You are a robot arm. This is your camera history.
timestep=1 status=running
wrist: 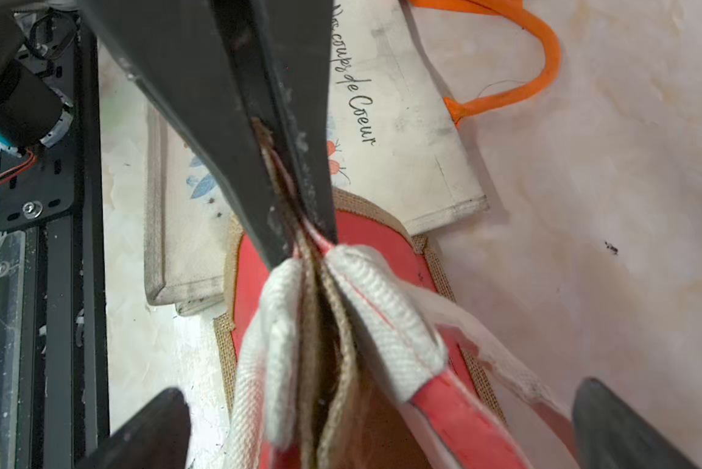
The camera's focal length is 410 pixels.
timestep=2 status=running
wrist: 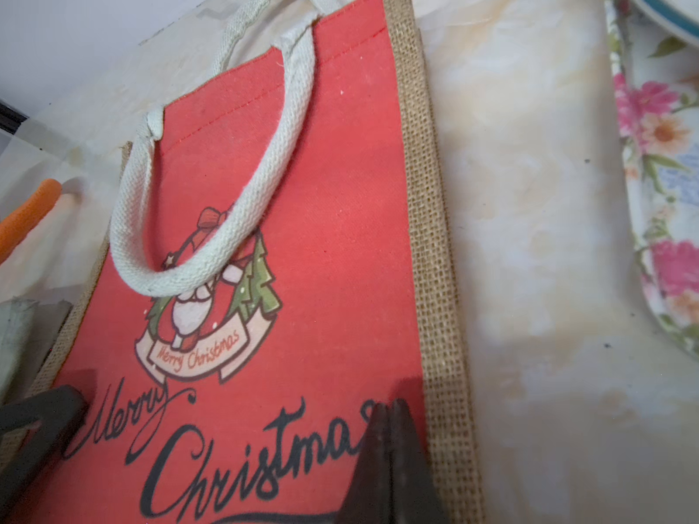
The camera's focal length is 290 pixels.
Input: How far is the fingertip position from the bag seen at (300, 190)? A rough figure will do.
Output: approximately 0.10 meters
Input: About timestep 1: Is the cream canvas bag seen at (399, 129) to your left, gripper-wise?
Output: no
